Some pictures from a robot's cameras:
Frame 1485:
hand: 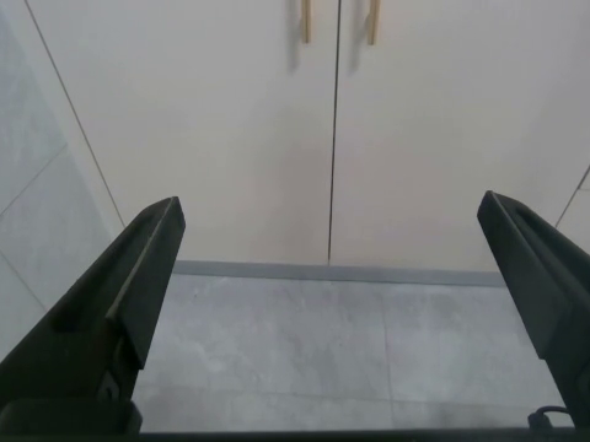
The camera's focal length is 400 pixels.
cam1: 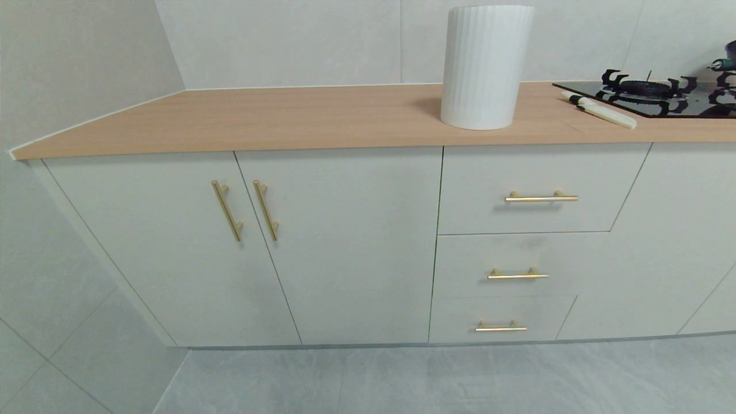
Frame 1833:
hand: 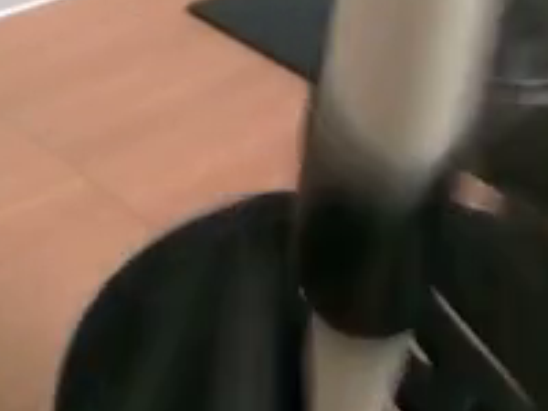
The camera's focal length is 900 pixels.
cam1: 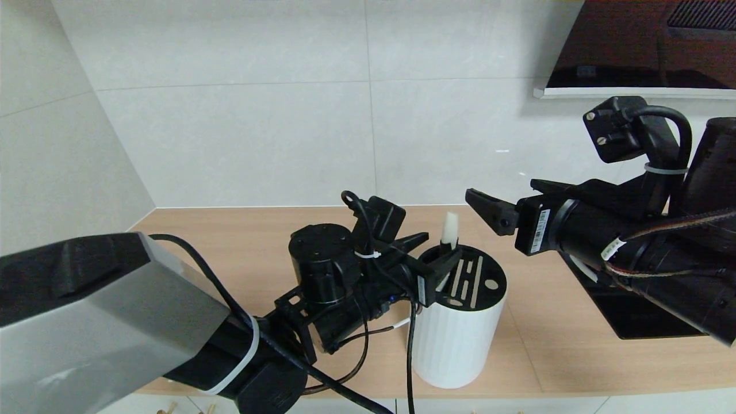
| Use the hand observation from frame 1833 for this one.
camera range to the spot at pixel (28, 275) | 48.6 centimetres |
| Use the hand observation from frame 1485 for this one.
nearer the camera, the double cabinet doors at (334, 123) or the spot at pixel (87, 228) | the double cabinet doors at (334, 123) |
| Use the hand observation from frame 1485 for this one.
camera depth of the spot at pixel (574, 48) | 51.5 centimetres |
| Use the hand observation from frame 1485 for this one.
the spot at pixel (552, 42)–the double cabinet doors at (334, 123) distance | 30.6 centimetres |
